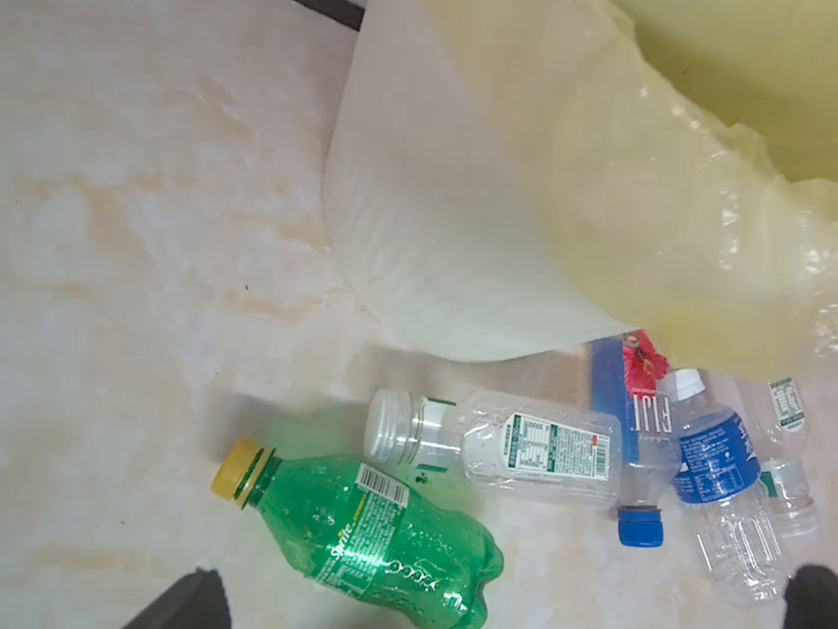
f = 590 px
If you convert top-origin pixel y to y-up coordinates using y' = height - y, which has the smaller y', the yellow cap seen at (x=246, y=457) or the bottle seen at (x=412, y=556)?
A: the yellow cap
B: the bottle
B
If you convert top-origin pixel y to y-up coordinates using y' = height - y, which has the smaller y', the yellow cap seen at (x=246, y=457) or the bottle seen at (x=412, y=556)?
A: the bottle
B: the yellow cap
A
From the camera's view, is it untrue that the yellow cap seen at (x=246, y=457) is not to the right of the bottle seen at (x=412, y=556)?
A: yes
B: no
B
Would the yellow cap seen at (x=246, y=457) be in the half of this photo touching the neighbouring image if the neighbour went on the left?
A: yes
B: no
A
